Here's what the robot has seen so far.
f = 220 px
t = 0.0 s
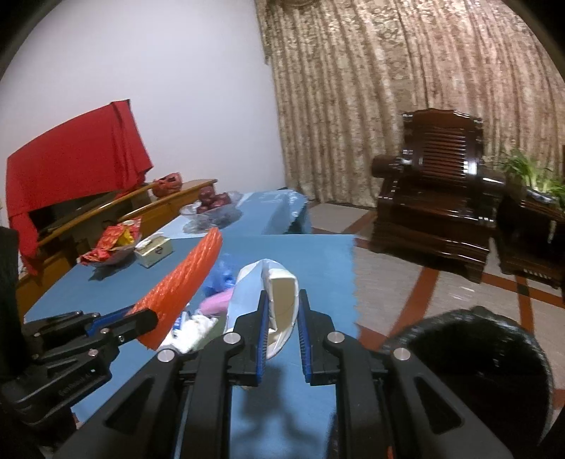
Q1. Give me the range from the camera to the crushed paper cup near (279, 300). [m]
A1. 0.124 metres

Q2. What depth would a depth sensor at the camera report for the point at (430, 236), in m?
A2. 1.036 metres

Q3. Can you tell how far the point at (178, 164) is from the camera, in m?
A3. 1.687 metres

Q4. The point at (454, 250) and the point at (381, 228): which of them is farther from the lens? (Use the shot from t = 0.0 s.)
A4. the point at (381, 228)

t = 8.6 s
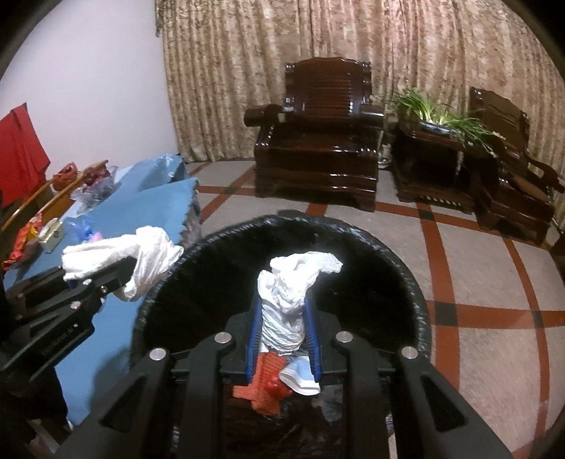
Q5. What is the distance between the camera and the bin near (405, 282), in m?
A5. 0.218 metres

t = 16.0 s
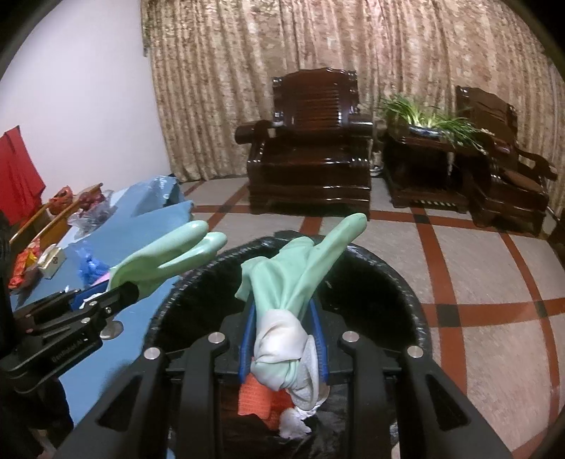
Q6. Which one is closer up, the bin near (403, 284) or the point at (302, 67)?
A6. the bin near (403, 284)

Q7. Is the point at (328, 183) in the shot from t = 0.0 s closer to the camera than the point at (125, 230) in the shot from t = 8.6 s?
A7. no

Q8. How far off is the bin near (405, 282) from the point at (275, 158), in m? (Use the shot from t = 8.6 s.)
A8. 1.207 metres

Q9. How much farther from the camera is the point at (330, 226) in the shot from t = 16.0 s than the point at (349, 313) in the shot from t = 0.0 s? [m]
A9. 0.924 metres

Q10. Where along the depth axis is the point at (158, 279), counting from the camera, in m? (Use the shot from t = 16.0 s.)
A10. 0.155 metres

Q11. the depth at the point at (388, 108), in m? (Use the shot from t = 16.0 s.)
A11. 1.213 metres

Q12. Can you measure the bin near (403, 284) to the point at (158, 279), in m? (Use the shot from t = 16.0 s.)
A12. 0.260 metres

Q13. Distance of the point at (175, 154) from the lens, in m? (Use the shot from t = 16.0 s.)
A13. 2.315 metres

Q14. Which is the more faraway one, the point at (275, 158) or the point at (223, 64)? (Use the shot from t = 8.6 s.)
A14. the point at (223, 64)

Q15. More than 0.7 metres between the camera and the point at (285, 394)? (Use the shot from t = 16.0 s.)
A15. no

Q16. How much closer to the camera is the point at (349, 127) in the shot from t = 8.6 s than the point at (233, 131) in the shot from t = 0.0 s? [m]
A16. 0.579 metres

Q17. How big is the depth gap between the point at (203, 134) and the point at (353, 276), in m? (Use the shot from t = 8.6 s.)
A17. 1.884 metres

